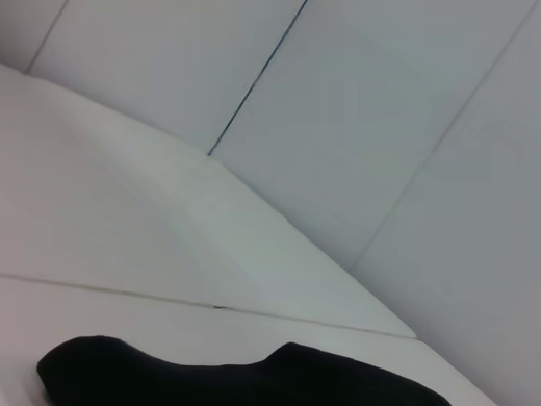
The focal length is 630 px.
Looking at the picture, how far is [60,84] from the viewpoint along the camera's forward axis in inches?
39.60

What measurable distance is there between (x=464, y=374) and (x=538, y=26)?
1.697 ft

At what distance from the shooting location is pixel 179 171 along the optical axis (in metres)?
0.962

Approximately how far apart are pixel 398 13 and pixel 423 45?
7.8cm

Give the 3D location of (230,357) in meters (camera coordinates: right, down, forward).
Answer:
(-0.031, 0.119, 0.491)

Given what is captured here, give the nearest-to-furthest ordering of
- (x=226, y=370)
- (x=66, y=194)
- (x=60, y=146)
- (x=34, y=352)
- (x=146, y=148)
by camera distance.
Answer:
(x=34, y=352)
(x=226, y=370)
(x=66, y=194)
(x=60, y=146)
(x=146, y=148)

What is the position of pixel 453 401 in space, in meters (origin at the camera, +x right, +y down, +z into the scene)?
(0.213, 0.232, 0.744)

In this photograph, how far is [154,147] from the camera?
1005 millimetres

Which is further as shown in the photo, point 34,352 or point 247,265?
point 247,265

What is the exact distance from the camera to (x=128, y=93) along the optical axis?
107.2cm

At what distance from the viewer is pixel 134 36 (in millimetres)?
1027

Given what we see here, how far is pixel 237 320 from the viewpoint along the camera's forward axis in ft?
1.864

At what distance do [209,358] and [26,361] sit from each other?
156 mm

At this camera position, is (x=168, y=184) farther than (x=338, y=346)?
Yes

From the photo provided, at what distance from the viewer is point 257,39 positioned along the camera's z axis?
1.141 metres

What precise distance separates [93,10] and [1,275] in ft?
2.191

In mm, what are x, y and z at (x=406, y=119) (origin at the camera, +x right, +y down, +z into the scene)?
(219, -136, 1022)

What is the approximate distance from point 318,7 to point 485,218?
0.487 metres

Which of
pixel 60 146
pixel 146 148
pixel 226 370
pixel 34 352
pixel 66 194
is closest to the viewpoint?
pixel 34 352

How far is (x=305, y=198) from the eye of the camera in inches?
43.46

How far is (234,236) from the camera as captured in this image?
0.817 metres

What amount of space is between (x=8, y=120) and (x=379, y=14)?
0.645 metres

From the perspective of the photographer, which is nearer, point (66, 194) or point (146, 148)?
point (66, 194)
